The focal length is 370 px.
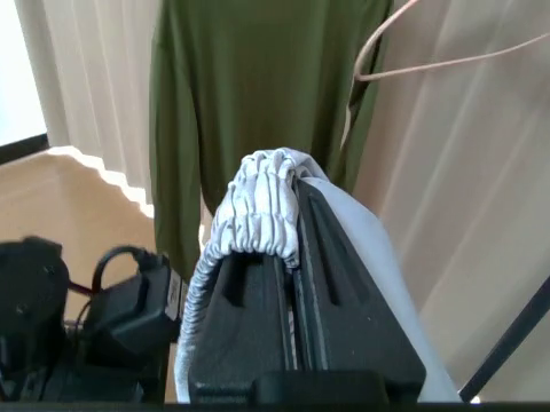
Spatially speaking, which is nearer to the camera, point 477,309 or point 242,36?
point 242,36

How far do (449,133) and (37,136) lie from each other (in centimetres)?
163.7

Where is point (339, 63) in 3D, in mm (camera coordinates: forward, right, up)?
(706, 121, 268)

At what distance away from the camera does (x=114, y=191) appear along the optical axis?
1429 millimetres

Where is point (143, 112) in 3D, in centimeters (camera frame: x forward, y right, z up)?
(108.1, -38.8, 27.6)

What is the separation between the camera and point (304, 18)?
2.089 feet

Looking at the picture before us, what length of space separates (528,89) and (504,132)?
7.2 centimetres

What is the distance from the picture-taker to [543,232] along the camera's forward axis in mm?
684

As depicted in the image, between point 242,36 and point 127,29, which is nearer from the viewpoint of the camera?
point 242,36

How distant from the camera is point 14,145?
1.527 metres

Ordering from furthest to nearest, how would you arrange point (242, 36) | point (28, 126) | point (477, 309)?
point (28, 126) > point (477, 309) > point (242, 36)

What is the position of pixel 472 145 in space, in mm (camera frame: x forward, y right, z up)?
(664, 343, 105)

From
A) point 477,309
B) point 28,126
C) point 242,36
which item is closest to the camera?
point 242,36

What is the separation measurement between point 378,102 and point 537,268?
17.00 inches

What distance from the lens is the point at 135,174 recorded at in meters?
1.203

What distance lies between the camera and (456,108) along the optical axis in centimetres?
64.6

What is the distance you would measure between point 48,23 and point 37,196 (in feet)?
2.162

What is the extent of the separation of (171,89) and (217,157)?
6.96 inches

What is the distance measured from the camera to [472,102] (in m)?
0.629

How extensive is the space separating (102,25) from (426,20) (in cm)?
76.1

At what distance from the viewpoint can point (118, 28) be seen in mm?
897

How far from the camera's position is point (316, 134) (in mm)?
796
